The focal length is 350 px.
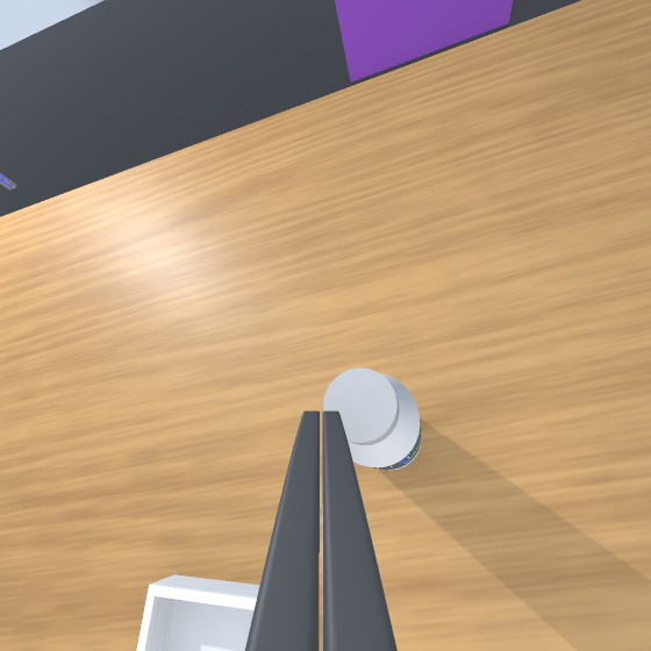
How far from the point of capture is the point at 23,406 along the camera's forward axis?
345 millimetres

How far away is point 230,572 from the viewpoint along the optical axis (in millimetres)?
237

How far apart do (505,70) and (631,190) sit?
18.4 cm

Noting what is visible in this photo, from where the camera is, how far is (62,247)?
0.431 m

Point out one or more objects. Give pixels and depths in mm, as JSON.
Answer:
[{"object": "bottle", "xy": [376, 417], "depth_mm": 136}]

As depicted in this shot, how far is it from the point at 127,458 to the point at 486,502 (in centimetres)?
27.8

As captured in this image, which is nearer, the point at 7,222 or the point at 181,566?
the point at 181,566

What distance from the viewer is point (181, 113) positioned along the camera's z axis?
219.1 centimetres

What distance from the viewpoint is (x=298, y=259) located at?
327 millimetres

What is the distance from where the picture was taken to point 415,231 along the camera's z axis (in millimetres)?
305

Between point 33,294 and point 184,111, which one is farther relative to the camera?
point 184,111

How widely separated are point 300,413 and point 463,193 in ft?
0.775

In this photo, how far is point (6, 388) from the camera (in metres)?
0.361

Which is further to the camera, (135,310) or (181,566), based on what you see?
(135,310)

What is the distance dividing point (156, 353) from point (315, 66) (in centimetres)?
227.8

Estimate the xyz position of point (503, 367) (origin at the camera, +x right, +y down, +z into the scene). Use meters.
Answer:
(0.125, 0.030, 0.242)

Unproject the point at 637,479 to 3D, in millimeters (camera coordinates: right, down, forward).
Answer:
(180, 89, 200)

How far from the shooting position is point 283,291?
31.7cm
